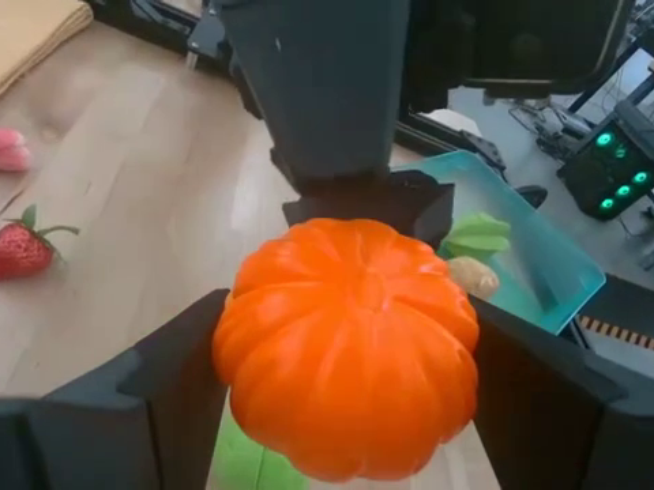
I need to know: is point (x=526, y=178) nearer the camera than the orange pumpkin at (x=348, y=346) is?
No
Quick one: depth of point (x=538, y=57)?
~15.7 centimetres
From the camera, how far is point (x=184, y=294)?
~29.2 centimetres
If I drew a straight line from the orange pumpkin at (x=348, y=346) to point (x=526, y=178), how long would it be?
~310.4 centimetres
i need the depth for point (x=384, y=364)
~7.7 centimetres
distance from camera to point (x=500, y=134)?
~321.4 centimetres
